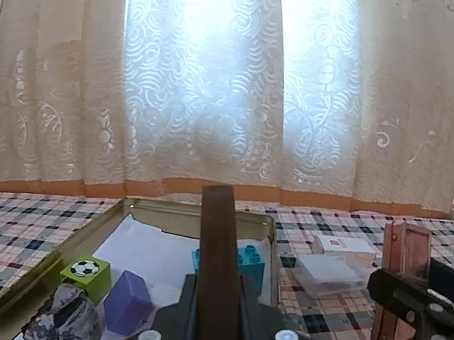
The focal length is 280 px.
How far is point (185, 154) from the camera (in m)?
0.505
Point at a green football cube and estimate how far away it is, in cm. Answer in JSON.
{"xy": [85, 275], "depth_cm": 22.2}
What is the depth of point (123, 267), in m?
0.290
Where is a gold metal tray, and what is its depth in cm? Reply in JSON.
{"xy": [8, 307], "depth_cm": 16.4}
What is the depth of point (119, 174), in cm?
48.6
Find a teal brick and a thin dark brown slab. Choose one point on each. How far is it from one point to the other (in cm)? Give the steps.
Teal brick: at (252, 265), depth ≈ 25.0 cm
Thin dark brown slab: at (218, 246), depth ≈ 11.8 cm
Difference across the image ≈ 4.5 cm
Depth difference = 25.0 − 11.8 = 13.2 cm
Distance = √(difference across the image² + depth difference²) = √(4.5² + 13.2²) = 13.9 cm
